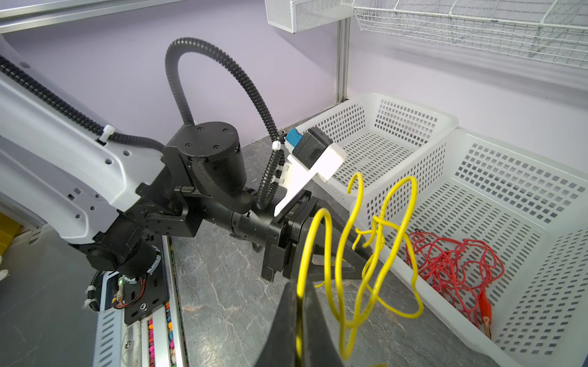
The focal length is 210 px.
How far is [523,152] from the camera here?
38.0 cm

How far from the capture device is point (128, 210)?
0.231m

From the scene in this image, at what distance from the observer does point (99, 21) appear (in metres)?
0.431

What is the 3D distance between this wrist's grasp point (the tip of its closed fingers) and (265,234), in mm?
135

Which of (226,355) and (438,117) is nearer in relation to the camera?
(226,355)

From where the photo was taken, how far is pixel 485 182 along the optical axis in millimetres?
433

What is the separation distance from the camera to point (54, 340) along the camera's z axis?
0.357 metres

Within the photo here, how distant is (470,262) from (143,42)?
2.602 feet

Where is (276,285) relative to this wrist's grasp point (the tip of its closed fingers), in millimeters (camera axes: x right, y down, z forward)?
(-35, 136, 280)

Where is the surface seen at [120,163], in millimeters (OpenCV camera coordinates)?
(-183, -13, 214)

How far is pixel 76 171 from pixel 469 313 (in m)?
0.525

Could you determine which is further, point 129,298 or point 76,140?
point 129,298

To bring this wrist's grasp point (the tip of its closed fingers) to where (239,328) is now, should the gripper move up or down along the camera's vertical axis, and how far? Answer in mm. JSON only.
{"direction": "down", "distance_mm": 183}

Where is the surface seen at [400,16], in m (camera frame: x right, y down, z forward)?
(0.202, -0.293, 0.404)

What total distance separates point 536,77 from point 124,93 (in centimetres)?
89.6

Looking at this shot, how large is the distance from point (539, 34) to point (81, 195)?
644 mm

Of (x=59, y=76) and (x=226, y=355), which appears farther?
(x=59, y=76)

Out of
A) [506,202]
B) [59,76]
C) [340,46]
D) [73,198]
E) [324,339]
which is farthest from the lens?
[340,46]

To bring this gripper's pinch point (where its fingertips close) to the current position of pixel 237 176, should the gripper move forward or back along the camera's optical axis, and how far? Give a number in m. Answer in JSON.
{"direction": "forward", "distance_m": 0.125}

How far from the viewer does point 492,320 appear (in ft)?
0.980

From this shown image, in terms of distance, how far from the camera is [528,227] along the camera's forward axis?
1.262 ft

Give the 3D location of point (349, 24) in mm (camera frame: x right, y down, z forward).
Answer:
(178, -486, 704)

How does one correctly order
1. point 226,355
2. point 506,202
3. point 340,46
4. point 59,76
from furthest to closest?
point 340,46 > point 59,76 > point 506,202 > point 226,355

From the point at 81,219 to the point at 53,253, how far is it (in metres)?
0.342

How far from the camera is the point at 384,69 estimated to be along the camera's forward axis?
0.664 metres

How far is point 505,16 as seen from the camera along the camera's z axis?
1.285 feet

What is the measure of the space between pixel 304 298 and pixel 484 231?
471 millimetres
